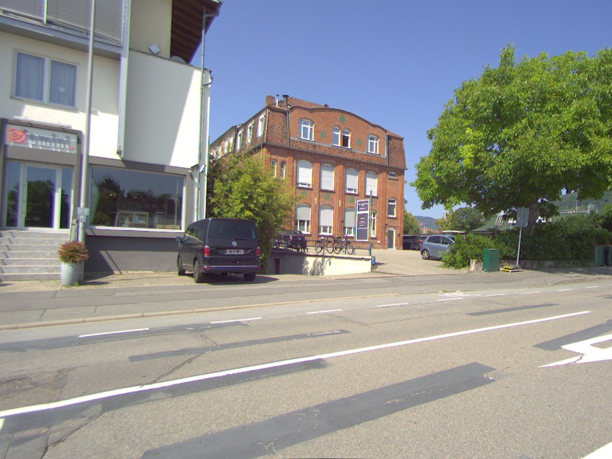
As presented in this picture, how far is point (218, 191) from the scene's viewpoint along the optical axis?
54.9 ft

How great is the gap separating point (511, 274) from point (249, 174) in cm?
1293

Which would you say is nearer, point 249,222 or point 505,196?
point 249,222

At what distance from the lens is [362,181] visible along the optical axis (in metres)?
39.6

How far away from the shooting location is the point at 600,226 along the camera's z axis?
29.0 metres

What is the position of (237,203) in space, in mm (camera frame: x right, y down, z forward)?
(-2979, -1108, 16782)

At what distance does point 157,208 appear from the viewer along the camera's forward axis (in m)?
22.1

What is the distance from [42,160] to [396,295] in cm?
1276

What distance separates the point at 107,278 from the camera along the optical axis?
12823 millimetres

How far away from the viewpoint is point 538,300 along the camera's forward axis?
9.99 meters

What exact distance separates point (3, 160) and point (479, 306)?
51.2 ft

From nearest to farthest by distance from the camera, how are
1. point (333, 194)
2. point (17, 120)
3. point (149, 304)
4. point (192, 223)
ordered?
point (149, 304), point (17, 120), point (192, 223), point (333, 194)

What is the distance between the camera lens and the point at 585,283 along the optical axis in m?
15.4

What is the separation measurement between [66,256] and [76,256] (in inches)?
9.1

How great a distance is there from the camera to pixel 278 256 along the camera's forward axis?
80.4 feet

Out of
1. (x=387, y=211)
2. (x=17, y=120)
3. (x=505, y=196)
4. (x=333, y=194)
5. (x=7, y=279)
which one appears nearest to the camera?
(x=7, y=279)

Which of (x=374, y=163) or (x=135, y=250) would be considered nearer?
(x=135, y=250)

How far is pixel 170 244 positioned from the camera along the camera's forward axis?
622 inches

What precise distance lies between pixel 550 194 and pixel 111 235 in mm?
22633

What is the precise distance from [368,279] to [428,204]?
14326 mm

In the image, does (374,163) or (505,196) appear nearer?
(505,196)

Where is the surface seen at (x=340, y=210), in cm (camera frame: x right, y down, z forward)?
(351, -183, 3811)

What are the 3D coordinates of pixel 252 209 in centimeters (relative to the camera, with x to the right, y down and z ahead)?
(-232, -86, 1662)
